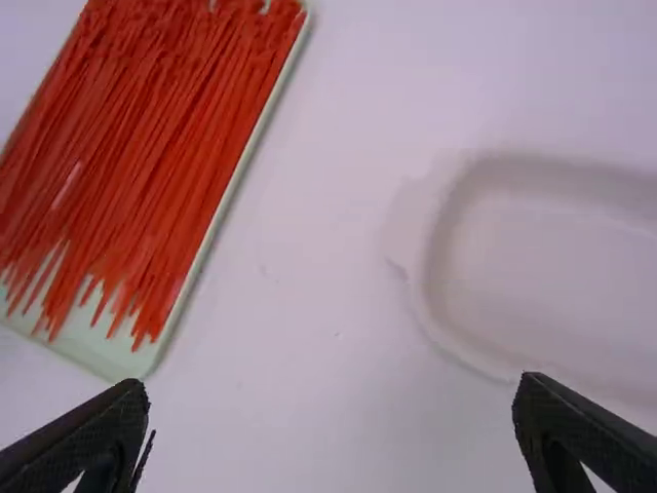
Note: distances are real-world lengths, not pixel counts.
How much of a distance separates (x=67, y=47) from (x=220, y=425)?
16.35 inches

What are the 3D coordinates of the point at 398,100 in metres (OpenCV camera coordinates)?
(0.056, -0.123, 0.328)

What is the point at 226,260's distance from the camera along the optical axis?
322 millimetres

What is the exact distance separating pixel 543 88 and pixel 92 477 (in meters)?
0.350

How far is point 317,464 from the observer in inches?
10.53

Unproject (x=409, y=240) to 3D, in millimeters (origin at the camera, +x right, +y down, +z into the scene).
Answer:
(49, -6, 250)

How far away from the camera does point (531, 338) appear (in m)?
0.258

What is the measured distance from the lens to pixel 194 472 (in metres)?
0.283

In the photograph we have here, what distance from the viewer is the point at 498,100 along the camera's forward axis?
12.16 inches

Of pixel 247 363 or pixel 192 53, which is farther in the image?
pixel 192 53

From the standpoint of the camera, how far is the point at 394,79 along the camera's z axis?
0.334 metres

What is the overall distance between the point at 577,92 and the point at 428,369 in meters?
0.231

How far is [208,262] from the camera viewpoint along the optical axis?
1.066 ft

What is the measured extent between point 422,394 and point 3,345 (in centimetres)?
35.5

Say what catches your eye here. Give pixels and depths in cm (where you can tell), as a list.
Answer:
- tray (104, 354): 32.2 cm
- cable ties (144, 154)
- shallow white dish (554, 277): 26.4 cm

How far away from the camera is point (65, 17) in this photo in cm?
44.7

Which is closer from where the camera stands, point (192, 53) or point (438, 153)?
point (438, 153)

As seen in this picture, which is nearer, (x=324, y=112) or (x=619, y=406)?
(x=619, y=406)
